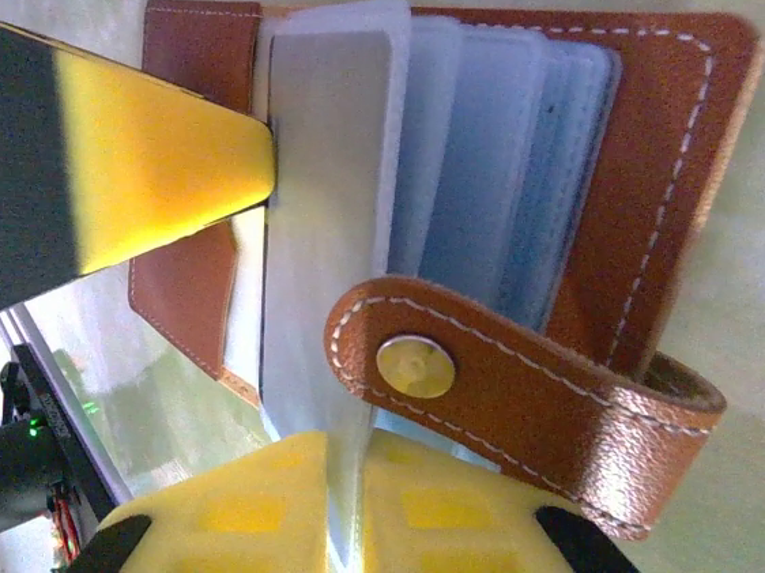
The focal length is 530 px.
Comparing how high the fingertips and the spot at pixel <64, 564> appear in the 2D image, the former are higher.
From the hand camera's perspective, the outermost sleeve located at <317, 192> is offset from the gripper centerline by 4 cm up.
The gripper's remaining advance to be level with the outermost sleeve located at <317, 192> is 2 cm.
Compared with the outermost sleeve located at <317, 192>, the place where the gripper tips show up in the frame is lower.
